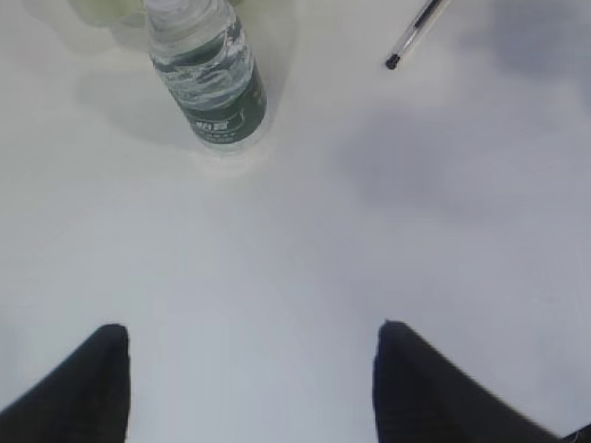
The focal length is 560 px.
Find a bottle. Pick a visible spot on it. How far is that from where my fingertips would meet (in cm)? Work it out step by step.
Where the fingertips would meet: pixel (250, 365), depth: about 12.0 cm
Bottle: pixel (202, 57), depth: about 31.0 cm
Ahead = object depth - fingertip depth = 31.0 - 12.0 = 19.0 cm
Right of the fingertips: about -2.3 cm
Down from the fingertips: about -12.0 cm
Distance = sqrt(ahead^2 + right^2 + down^2) = sqrt(19.0^2 + (-2.3)^2 + (-12.0)^2) = 22.6 cm
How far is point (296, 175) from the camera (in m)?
0.41
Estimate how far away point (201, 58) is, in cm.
31.0
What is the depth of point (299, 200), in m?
0.41
